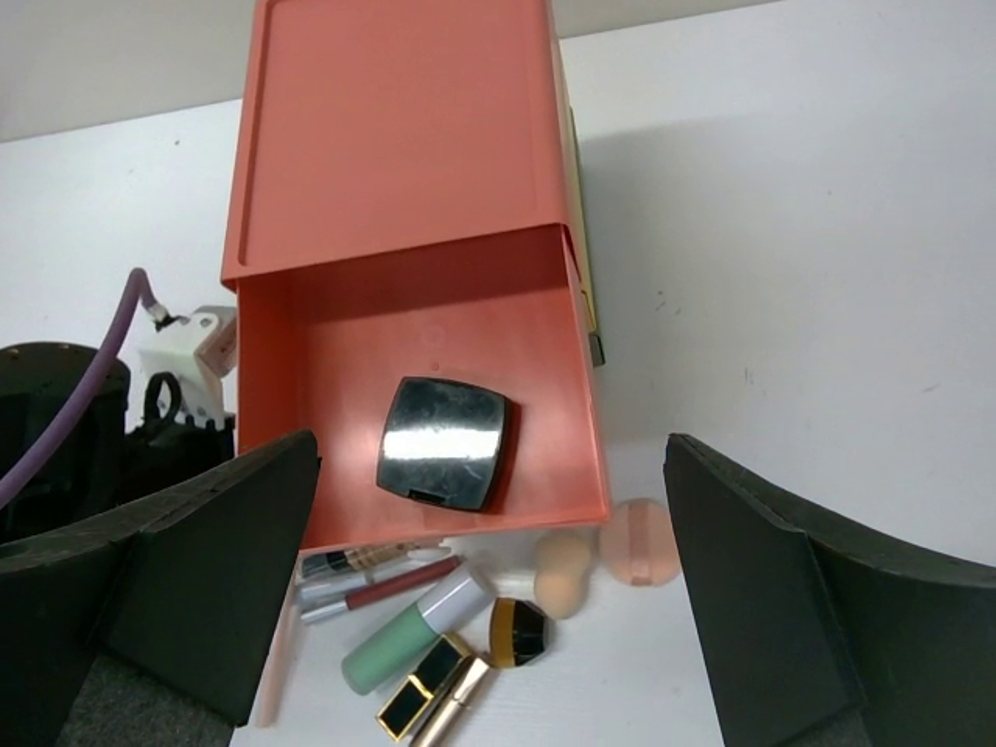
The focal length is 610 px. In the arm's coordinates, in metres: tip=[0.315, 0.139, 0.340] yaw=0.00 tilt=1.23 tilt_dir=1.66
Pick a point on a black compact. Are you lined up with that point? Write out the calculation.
Black compact: at (444, 439)
Going straight down, the gripper lands at: (582, 515)
Error right in the picture: about -0.074 m
Error up in the picture: about 0.043 m
Picture right, in the arm's axes = (cos(yaw), sin(yaw)) = (cos(0.00), sin(0.00)) = (1.000, 0.000)
Picture up, in the arm's axes = (-sin(yaw), cos(yaw)) = (0.000, 1.000)
Move = error right * picture right + error up * picture up = -0.074 * (1.000, 0.000) + 0.043 * (0.000, 1.000) = (-0.074, 0.043) m
Target = tip + move = (0.315, 0.139) + (-0.074, 0.043) = (0.241, 0.182) m
Distance to move = sqrt((-0.074)^2 + 0.043^2) = 0.086 m
Lined up (within 0.02 m)? 0.086 >= 0.02, so no
